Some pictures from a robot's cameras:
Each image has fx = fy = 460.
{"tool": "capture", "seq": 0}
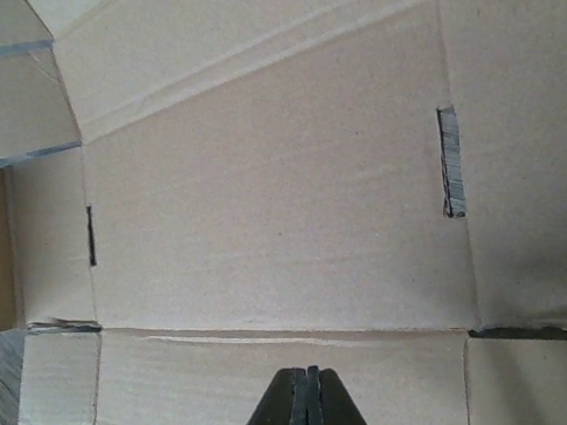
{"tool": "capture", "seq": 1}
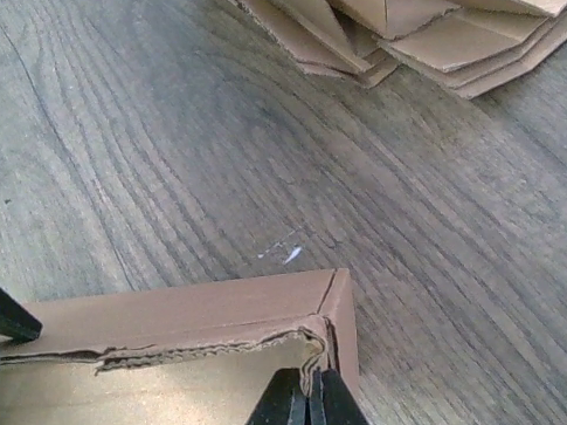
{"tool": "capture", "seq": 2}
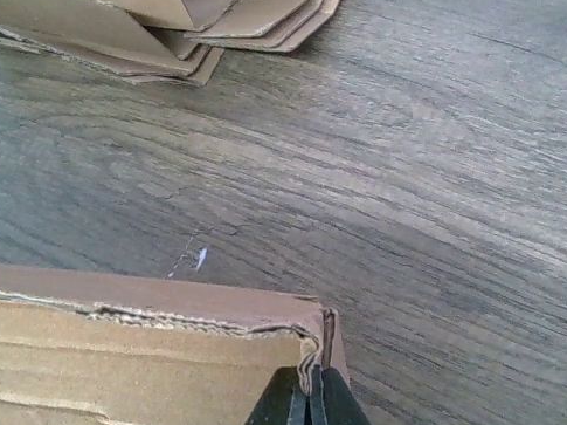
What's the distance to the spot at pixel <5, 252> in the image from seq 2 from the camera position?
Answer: 0.257 m
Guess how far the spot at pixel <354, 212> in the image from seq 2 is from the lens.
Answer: 0.228 m
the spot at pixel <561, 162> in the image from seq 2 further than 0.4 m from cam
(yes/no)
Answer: no
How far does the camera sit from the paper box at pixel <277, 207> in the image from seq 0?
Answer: 0.159 m
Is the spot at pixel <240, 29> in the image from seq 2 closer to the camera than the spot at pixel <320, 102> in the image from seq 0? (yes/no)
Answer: no
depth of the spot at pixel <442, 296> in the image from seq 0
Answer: 0.124 m
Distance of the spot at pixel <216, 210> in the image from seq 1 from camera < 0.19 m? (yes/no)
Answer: no
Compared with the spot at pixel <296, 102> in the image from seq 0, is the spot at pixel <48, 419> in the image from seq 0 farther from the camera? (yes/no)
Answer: yes
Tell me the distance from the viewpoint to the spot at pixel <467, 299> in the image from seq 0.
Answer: 0.121 m
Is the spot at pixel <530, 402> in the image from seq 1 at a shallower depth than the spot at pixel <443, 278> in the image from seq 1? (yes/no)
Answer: yes
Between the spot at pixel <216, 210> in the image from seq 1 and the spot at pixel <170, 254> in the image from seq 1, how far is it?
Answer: 0.036 m
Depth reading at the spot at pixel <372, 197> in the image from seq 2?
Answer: 0.229 m
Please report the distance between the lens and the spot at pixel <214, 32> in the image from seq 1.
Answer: 0.319 m
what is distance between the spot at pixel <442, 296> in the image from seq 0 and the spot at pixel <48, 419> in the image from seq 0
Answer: 0.198 m
